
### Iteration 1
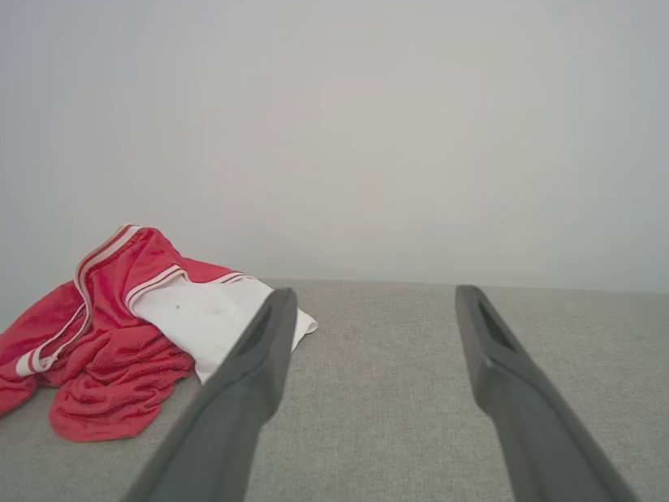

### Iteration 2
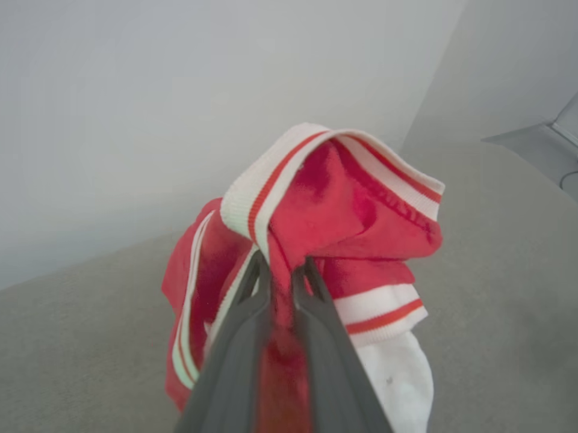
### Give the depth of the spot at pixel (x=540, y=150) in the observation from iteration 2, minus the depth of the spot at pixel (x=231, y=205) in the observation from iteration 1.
0.55 m.


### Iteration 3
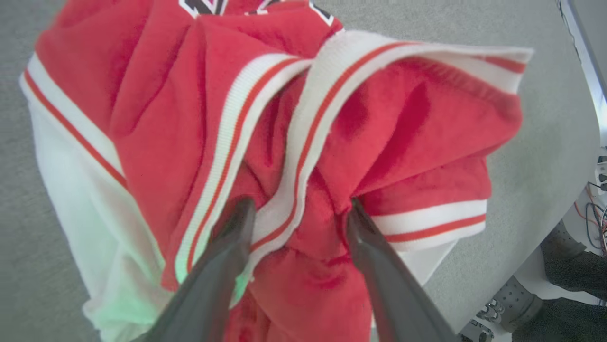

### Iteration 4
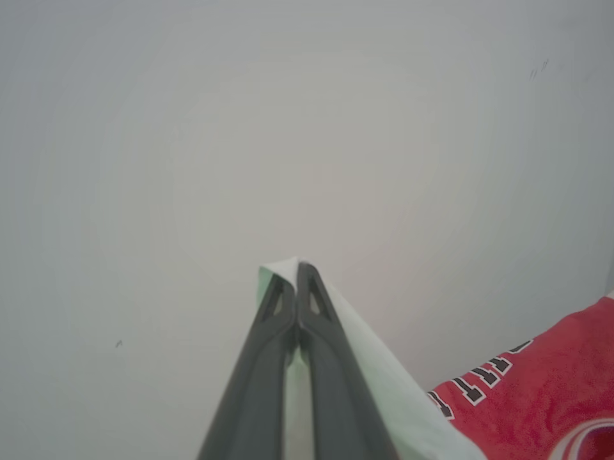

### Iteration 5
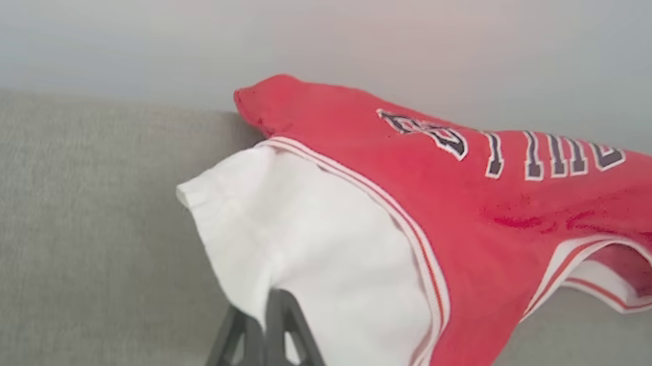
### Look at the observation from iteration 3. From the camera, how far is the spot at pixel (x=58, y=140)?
About 0.11 m.

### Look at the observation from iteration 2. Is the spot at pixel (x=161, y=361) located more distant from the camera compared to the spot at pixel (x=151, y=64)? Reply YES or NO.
NO.

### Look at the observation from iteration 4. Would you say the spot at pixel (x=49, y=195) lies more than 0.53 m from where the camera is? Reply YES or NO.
NO.

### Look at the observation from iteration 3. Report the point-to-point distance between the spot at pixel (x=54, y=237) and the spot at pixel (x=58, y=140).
About 0.05 m.

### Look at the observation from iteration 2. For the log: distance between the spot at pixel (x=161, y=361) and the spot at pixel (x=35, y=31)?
About 0.38 m.

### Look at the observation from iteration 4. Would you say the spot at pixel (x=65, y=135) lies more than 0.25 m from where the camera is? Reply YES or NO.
YES.

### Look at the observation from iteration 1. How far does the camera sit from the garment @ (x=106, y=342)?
About 0.31 m.

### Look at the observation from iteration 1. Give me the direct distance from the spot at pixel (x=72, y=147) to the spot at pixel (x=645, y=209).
About 0.92 m.

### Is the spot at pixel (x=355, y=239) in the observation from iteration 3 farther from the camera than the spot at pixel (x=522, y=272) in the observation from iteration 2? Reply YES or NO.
NO.

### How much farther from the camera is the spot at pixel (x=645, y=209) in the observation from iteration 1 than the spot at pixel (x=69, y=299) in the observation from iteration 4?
0.32 m.

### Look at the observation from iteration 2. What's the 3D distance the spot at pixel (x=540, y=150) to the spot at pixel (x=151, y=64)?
About 1.48 m.

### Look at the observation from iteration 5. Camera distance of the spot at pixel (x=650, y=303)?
About 0.34 m.

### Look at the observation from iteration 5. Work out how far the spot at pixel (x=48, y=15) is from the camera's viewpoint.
About 0.39 m.

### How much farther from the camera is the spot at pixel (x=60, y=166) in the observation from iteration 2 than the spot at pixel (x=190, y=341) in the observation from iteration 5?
0.21 m.

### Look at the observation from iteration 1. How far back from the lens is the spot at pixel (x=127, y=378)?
About 0.30 m.

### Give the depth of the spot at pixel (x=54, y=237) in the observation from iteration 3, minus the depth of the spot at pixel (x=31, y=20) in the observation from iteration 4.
-0.19 m.

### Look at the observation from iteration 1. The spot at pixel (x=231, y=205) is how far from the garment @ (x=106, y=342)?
About 0.37 m.

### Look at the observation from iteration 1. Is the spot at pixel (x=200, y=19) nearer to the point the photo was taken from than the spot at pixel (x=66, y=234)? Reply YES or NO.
YES.

